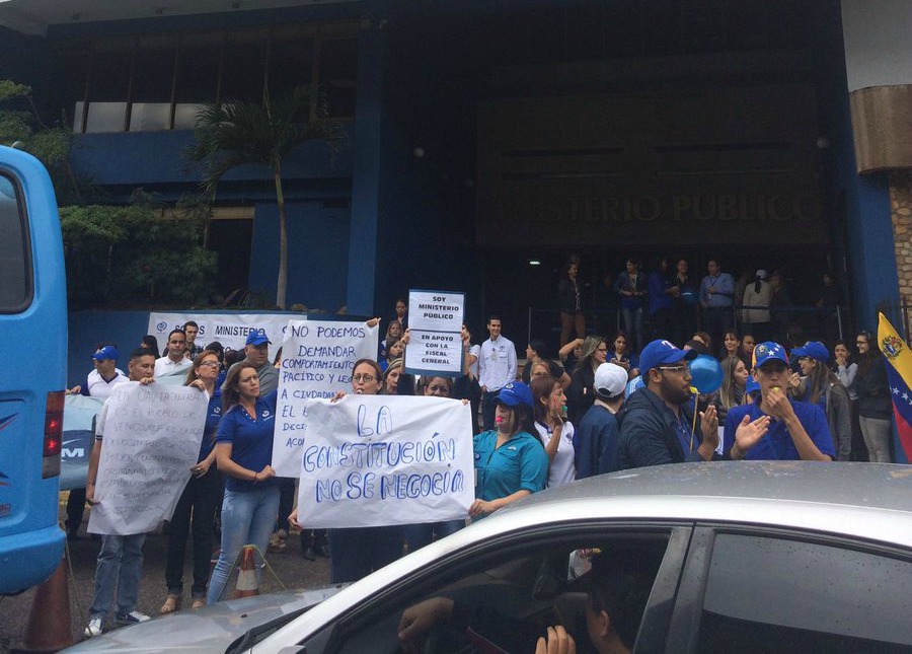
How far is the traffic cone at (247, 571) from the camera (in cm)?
389.3
